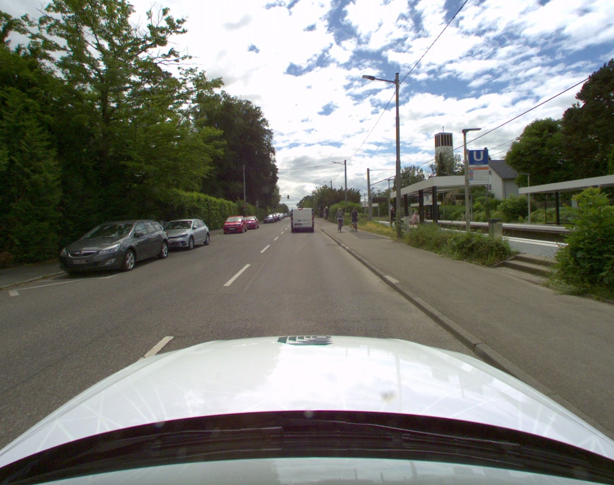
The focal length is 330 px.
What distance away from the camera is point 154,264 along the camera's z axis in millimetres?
11188

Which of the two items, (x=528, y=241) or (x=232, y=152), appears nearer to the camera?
(x=528, y=241)

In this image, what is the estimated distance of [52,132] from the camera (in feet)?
41.8

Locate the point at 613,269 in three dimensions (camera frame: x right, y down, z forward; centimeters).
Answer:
(502, 42, 558)

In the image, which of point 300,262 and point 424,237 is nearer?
point 300,262

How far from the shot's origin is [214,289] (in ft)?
23.2

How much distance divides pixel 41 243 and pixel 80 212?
1807 mm

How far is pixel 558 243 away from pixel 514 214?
97.3 ft

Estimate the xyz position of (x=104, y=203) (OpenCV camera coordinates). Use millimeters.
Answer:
(-9066, -1726, 14401)

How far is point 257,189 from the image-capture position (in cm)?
7663

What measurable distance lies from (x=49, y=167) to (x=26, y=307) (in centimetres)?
705

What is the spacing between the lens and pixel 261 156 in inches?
2635

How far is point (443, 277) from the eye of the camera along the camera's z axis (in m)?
7.46

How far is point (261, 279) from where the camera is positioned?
7914 mm

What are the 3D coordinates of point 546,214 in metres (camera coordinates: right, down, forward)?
(19.63, -2.30, 27.33)

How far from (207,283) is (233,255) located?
16.3ft

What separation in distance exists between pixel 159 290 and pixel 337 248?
8803mm

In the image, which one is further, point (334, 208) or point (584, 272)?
point (334, 208)

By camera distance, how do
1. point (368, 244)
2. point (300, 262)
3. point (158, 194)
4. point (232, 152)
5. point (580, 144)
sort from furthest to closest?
point (232, 152)
point (580, 144)
point (158, 194)
point (368, 244)
point (300, 262)

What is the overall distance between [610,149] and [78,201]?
44501 millimetres

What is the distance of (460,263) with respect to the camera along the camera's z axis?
9.55 metres

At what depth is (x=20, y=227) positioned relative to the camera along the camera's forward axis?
10.5 m

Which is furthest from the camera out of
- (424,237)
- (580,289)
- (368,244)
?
(368,244)
